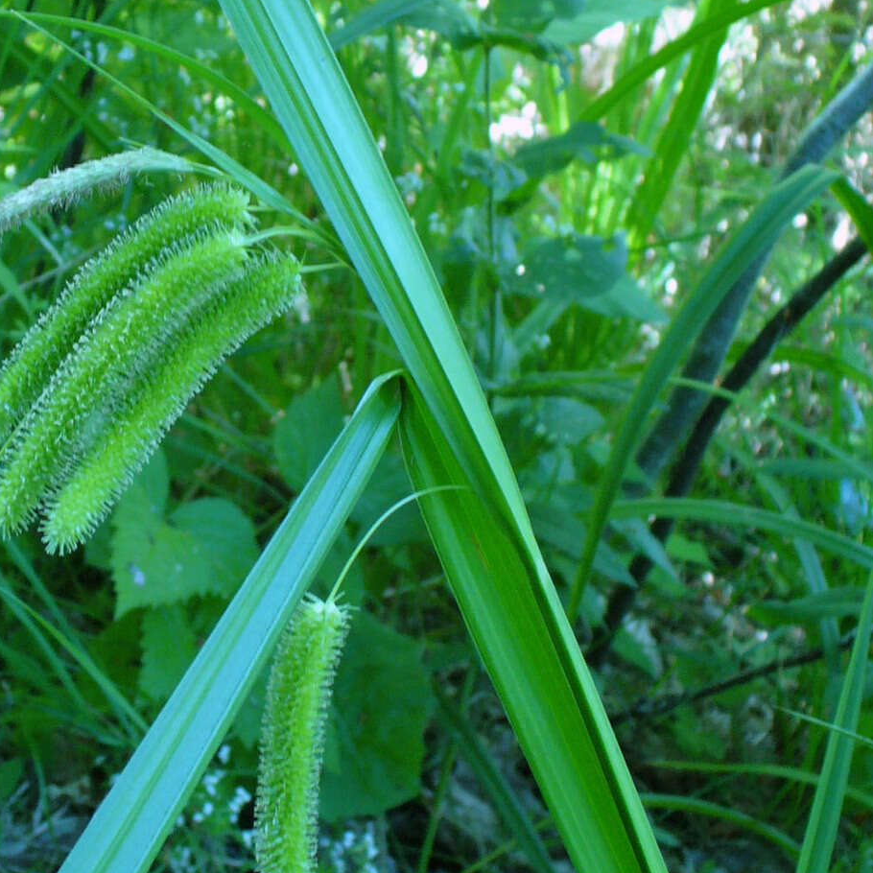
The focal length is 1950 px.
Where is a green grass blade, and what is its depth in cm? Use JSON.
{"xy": [688, 339], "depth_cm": 39.9}
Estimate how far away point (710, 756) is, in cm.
51.8
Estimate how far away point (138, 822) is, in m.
0.228
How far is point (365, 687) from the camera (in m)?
0.486
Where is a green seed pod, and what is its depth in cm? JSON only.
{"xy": [105, 371], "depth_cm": 25.7}
